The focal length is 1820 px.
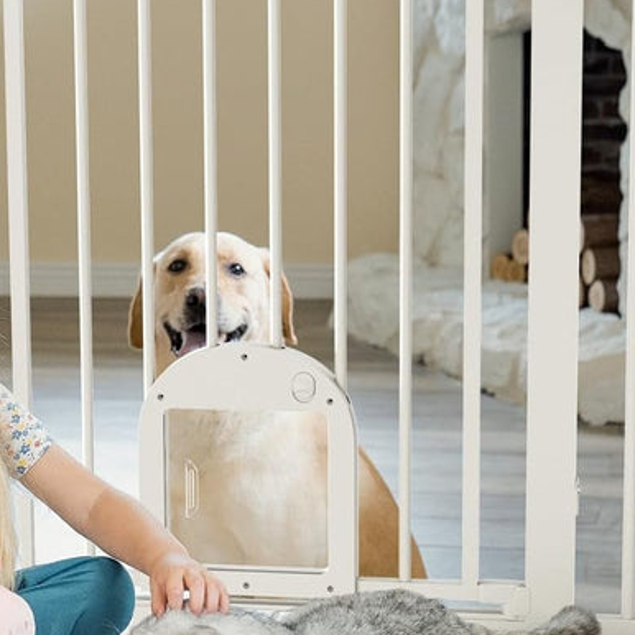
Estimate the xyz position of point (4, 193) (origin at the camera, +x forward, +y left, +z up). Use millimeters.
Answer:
(5692, 984, 390)

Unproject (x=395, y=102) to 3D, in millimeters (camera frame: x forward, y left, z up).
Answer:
(5667, -241, 665)

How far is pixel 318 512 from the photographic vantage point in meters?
2.25

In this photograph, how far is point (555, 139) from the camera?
197 cm

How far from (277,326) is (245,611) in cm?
43

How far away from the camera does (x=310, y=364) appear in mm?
2050

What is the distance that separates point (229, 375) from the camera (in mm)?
2058

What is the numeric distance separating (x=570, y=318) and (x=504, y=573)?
3.80 ft

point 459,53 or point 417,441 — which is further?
point 459,53

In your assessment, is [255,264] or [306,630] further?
[255,264]

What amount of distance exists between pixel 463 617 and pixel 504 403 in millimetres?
2316

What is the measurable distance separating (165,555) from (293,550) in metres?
0.43

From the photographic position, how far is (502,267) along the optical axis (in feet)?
17.6

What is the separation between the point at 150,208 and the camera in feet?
6.61

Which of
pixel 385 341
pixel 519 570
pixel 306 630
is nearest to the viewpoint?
pixel 306 630

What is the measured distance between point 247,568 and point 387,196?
3.77m

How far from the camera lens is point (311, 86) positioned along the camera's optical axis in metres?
5.69

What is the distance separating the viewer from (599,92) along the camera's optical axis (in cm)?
515

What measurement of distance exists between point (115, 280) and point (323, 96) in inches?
35.9

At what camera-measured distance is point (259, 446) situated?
2.20 metres

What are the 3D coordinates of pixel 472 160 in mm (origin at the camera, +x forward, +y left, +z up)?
(2034, -172, 174)

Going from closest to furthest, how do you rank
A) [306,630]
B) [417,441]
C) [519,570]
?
1. [306,630]
2. [519,570]
3. [417,441]

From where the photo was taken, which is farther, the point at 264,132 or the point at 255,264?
the point at 264,132
